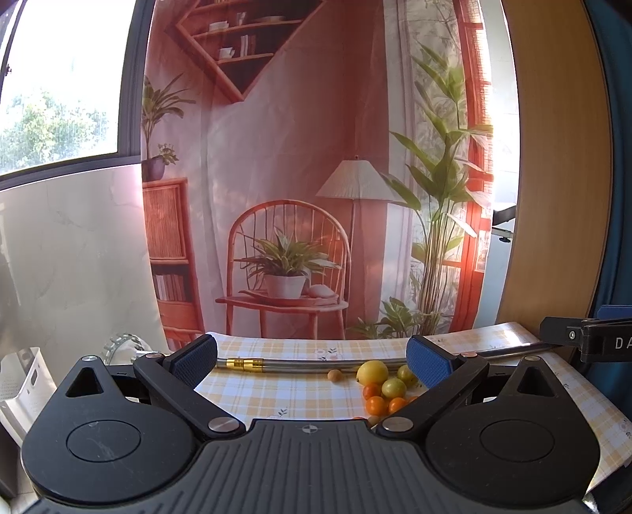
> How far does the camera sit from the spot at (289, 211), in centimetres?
About 91.5 centimetres
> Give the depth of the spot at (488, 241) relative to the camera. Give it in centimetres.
About 88.7 centimetres
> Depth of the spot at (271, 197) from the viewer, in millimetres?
About 905 millimetres
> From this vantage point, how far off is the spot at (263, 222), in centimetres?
About 93.0 centimetres
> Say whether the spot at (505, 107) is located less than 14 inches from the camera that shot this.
No
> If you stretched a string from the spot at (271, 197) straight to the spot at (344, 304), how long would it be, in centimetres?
About 43.3 centimetres
